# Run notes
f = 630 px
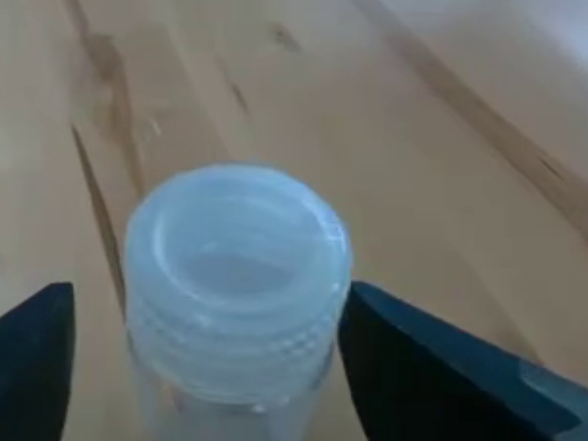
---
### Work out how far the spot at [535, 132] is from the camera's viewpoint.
The range from the camera to the spot at [535, 132] is 9.4 in.

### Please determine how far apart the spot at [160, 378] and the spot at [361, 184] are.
The actual distance between the spot at [160, 378] and the spot at [361, 184] is close to 4.9 in.

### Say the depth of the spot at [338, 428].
The spot at [338, 428] is at a depth of 5.8 in.

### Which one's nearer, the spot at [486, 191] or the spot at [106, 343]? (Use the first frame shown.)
Checking the spot at [486, 191] against the spot at [106, 343], the one with less depth is the spot at [106, 343].

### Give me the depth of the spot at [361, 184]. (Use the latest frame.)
Measured from the camera, the spot at [361, 184] is 8.2 in away.

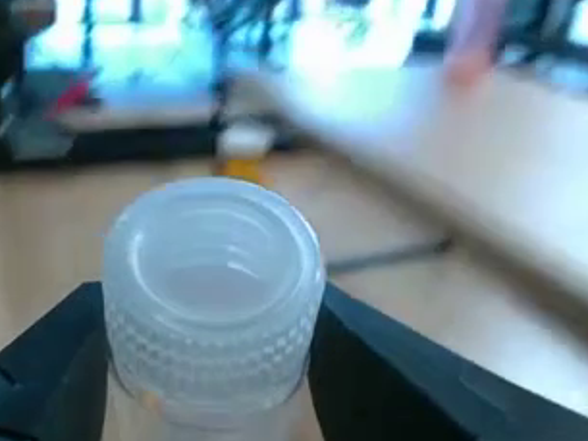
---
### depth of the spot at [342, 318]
In camera coordinates, the spot at [342, 318] has a depth of 3.7 in.

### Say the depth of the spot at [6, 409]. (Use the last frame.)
Relative to the camera, the spot at [6, 409] sits at a depth of 2.3 in.

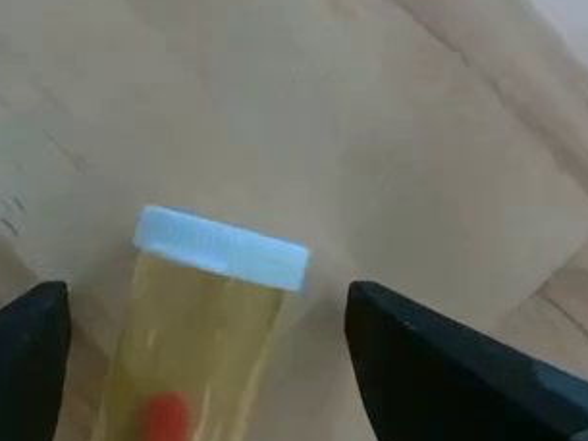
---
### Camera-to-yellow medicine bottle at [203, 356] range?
From the viewpoint of this photo, the yellow medicine bottle at [203, 356] is 4.0 in away.

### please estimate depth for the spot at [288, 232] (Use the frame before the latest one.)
The distance between the lens and the spot at [288, 232] is 3.7 in.

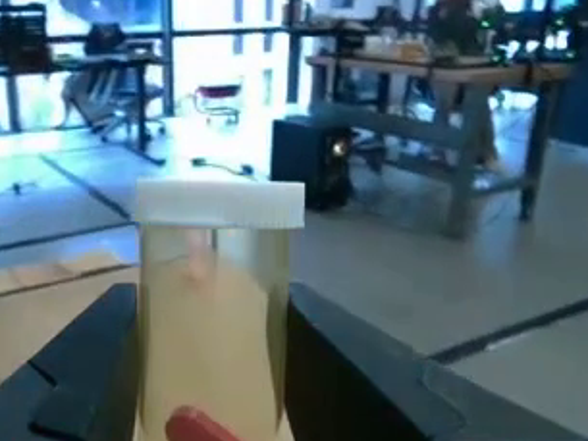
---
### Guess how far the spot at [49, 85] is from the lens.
As far as I can tell, the spot at [49, 85] is 176.0 in from the camera.

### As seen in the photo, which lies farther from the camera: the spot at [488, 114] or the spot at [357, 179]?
When the spot at [488, 114] and the spot at [357, 179] are compared by camera distance, the farther is the spot at [357, 179].

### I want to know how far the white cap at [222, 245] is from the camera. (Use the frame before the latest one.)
The white cap at [222, 245] appears at a camera distance of 3.9 in.

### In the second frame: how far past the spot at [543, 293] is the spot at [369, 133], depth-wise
The range offset of the spot at [369, 133] beyond the spot at [543, 293] is 4.3 in.

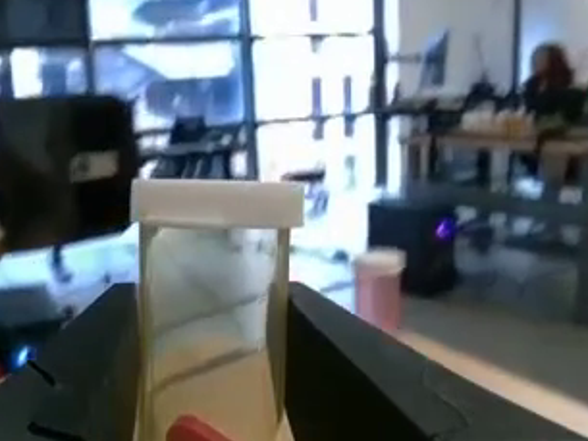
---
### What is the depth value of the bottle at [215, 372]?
From the lens, the bottle at [215, 372] is about 4.0 in away.

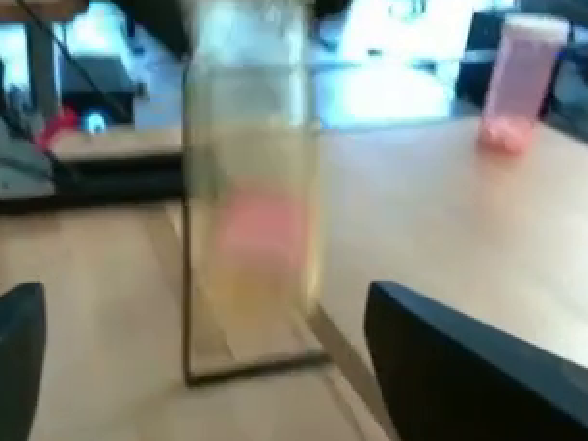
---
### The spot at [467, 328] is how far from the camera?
In this image, the depth of the spot at [467, 328] is roughly 3.6 in.

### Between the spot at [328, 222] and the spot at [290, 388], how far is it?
From the spot at [290, 388] to the spot at [328, 222] it is 6.1 in.

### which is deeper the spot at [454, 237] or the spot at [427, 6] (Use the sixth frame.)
Between the spot at [454, 237] and the spot at [427, 6], the more distant from the lens is the spot at [427, 6].

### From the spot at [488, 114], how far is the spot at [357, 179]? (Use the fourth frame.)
A string stretched from the spot at [488, 114] to the spot at [357, 179] would measure 41.7 in.

